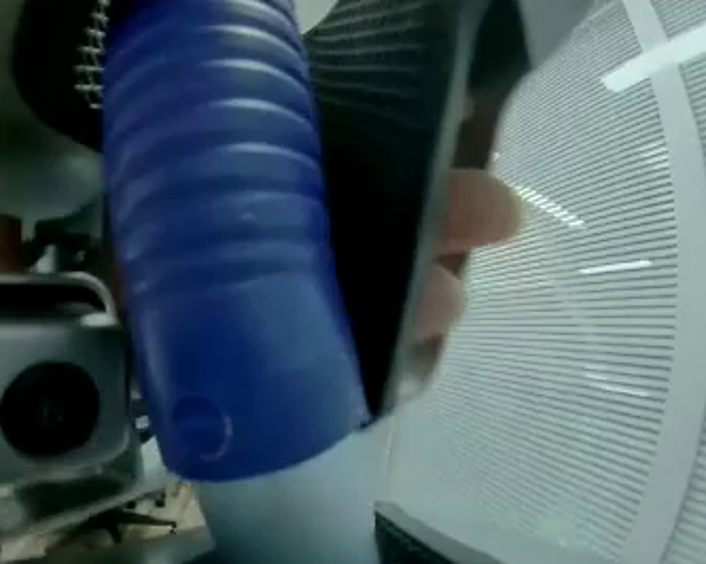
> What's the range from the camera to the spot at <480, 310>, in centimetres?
126.8 centimeters
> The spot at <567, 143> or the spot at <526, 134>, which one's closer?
The spot at <567, 143>
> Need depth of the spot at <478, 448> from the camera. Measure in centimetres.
104.9 centimeters
